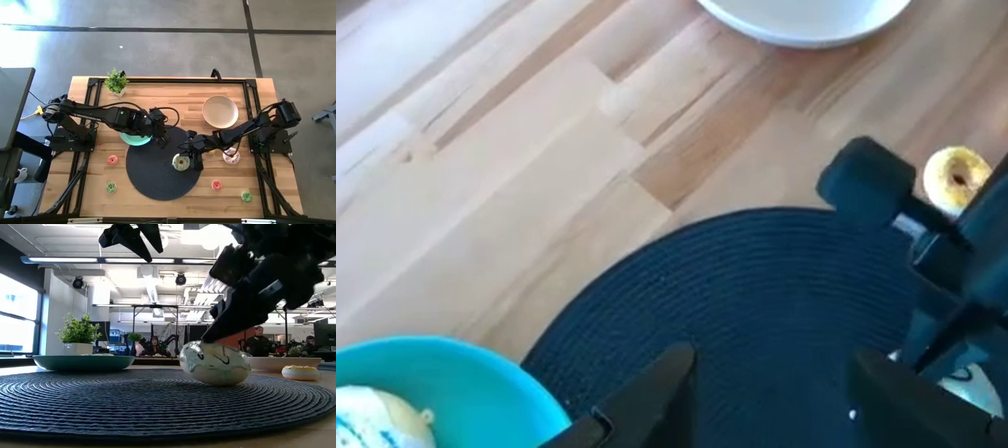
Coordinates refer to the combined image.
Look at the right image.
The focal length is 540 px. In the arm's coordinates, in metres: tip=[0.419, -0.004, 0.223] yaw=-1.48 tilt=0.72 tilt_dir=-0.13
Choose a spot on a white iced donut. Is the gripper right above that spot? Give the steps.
White iced donut: pixel (339, 437)
Where the gripper would land: (684, 441)
Gap right in the picture ≈ -0.171 m
Gap up in the picture ≈ -0.003 m
Picture right, in the arm's axes = (cos(yaw), sin(yaw)) = (cos(-1.48), sin(-1.48)) = (0.091, -0.996)
Picture up, in the arm's axes = (-sin(yaw), cos(yaw)) = (0.996, 0.091)
Move = gap right · picture right + gap up · picture up = -0.171 · (0.091, -0.996) + (-0.003) · (0.996, 0.091) = (-0.019, 0.170) m
Target = tip + move = (0.419, -0.004) + (-0.019, 0.170) = (0.400, 0.166) m
Length of the move = √((-0.019)² + 0.170²) = 0.171 m
Lined up (within 0.02 m)? 0.171 ≥ 0.02, so no
